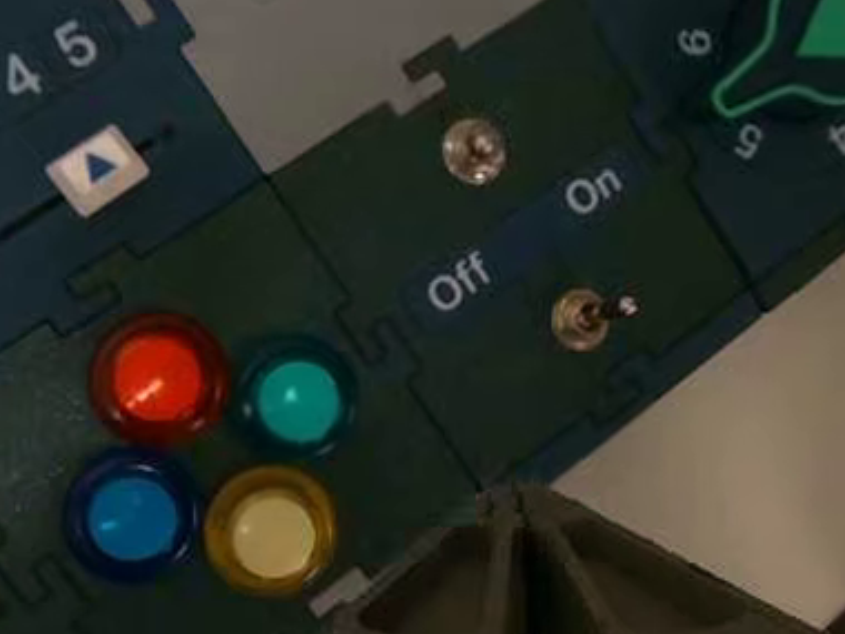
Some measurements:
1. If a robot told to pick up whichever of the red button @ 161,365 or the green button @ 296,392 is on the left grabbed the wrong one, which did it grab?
the green button
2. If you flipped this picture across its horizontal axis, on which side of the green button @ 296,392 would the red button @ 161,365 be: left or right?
left
